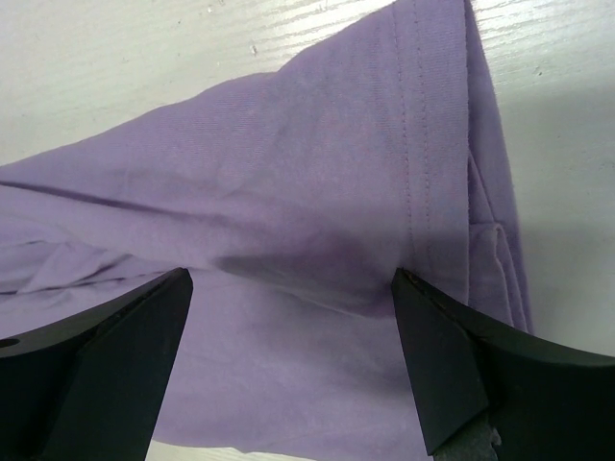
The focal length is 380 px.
Estimate the distance that separates the double-stitched hem near <415, 125> and the surface at <274, 258>. In inches, please. Round it. Tell me briefly.
It's about 3 inches.

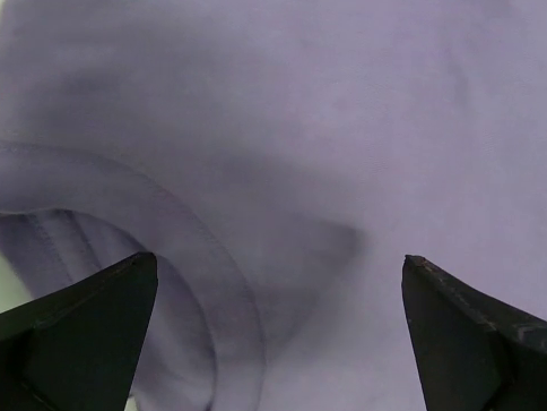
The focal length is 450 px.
Estimate the distance that separates the surface at <380, 173> and the surface at <38, 68>. In inches, please. Round it. Tell me briefly.
It's about 5 inches.

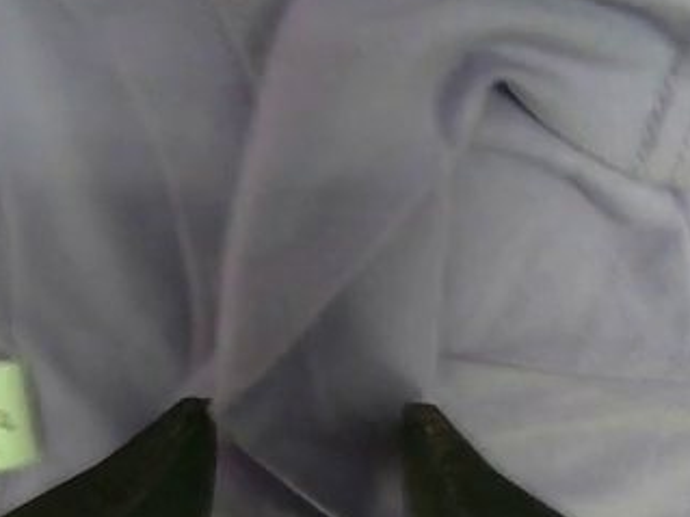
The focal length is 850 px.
Estimate the distance that separates the surface at <81, 388> and the surface at <310, 150>. In inches, please. Round it. Tell me briefly.
It's about 3 inches.

